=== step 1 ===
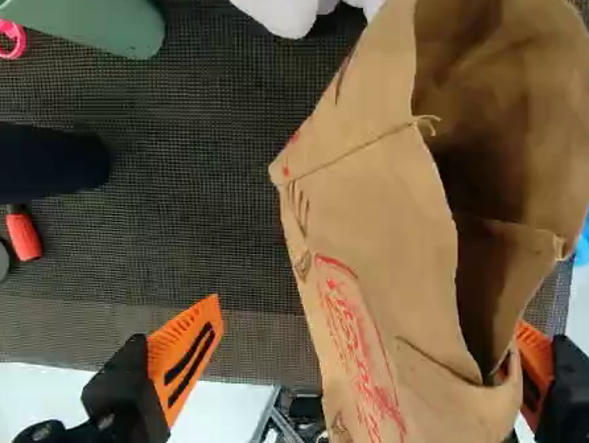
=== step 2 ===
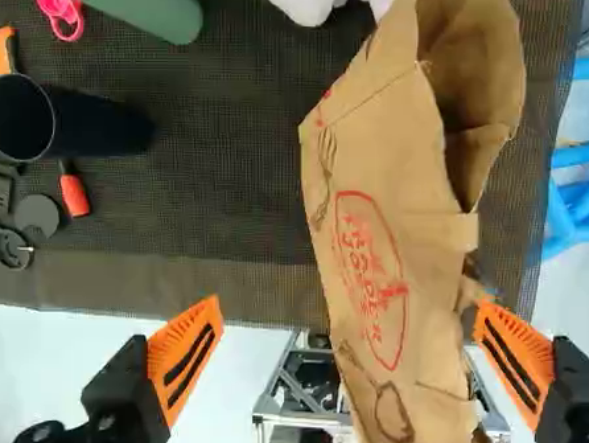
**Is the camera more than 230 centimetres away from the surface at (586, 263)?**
no

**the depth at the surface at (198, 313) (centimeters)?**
16.4 centimetres.

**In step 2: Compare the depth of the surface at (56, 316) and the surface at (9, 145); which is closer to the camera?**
It looks like the surface at (9, 145) is nearer.

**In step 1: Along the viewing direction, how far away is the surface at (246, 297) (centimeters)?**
Estimated at 44.5 centimetres.

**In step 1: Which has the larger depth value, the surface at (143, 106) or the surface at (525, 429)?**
The surface at (525, 429), it's more distant.

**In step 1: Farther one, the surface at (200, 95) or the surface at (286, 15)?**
The surface at (200, 95) is more distant.

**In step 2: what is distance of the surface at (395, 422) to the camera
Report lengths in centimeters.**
I'd estimate 24.5 centimetres.

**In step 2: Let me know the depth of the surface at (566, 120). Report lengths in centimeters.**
Looks like 88.3 centimetres.

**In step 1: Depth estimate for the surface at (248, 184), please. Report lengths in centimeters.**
I'd say 41.3 centimetres.

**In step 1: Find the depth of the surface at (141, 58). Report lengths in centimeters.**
The depth is 40.7 centimetres.

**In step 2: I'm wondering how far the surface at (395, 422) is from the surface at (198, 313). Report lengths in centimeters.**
Close to 19.8 centimetres.

